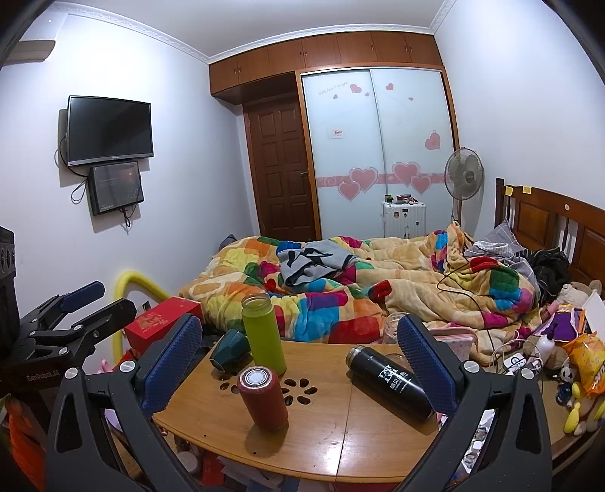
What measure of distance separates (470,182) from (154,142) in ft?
8.290

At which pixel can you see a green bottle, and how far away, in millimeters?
(263, 333), 405 millimeters

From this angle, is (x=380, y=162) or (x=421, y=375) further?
(x=380, y=162)

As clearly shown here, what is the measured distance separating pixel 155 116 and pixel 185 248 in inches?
45.91

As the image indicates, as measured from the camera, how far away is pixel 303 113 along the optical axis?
202.7 cm

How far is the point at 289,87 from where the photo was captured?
2340mm

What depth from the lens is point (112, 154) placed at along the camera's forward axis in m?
1.000

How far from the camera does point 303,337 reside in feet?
2.316

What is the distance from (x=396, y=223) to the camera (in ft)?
5.877

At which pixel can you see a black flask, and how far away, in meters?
(389,382), 0.329 meters

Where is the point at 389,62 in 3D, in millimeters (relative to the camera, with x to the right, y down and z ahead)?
(926, -1880, 1626)

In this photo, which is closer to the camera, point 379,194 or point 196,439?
point 196,439

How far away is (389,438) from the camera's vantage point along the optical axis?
0.263m

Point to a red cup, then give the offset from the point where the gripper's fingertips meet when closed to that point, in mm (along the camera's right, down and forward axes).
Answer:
[262, 397], offset (-47, 162, 141)

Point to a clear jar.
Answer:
(393, 327)

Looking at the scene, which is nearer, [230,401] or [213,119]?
[230,401]

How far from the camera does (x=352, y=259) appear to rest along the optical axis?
1.029 m

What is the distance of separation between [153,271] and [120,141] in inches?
37.47

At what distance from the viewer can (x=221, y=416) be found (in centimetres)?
34.2

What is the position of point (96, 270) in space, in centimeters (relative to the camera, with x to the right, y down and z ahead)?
(-117.4, 11.5, 99.6)

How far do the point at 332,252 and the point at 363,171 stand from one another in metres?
1.401
